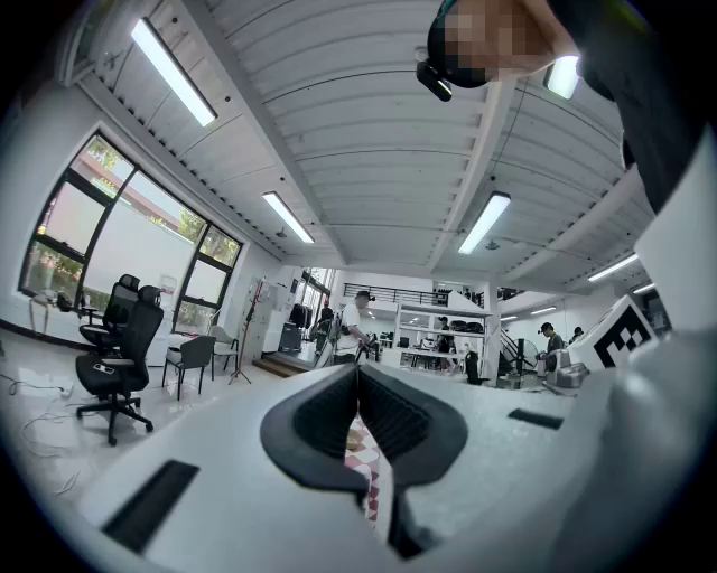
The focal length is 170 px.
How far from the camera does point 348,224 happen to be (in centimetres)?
279.3

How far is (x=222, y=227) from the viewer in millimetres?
2769

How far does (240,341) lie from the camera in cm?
281.3

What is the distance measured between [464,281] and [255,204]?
14.792ft

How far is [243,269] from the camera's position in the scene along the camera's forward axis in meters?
3.311

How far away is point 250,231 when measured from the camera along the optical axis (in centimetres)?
322.7

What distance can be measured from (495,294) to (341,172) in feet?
12.927

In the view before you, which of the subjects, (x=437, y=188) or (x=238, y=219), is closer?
(x=437, y=188)

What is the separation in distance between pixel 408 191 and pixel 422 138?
72.4 centimetres

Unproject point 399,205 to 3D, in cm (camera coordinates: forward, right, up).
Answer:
(216.2, 57.1, 109.4)

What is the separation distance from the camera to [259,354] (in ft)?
11.225

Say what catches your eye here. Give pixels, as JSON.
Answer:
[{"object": "checked cloth", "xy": [368, 456]}]

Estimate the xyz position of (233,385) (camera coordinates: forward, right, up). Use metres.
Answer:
(1.972, -1.860, -1.517)

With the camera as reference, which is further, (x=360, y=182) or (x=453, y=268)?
(x=453, y=268)

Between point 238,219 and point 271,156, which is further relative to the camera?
point 238,219

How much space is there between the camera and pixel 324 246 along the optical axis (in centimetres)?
376.6

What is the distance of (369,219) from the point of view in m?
2.588

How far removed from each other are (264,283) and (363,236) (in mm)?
2349
